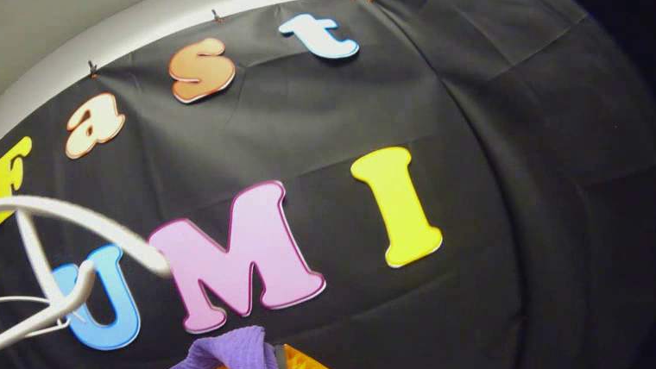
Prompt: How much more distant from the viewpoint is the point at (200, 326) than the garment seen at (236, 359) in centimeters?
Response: 37.0

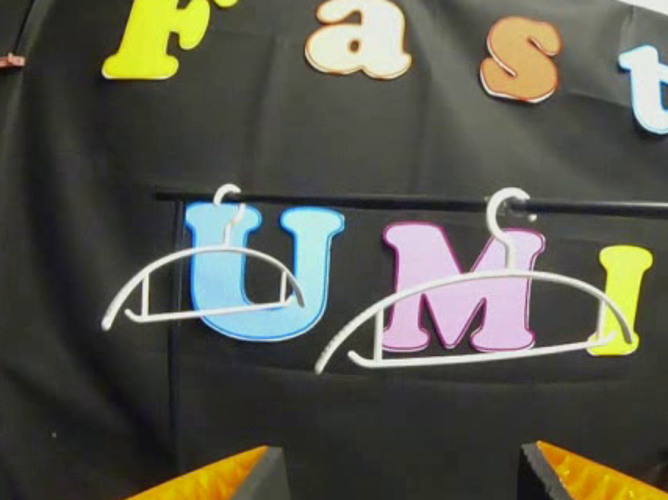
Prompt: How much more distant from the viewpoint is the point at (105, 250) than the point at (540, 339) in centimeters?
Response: 10.8

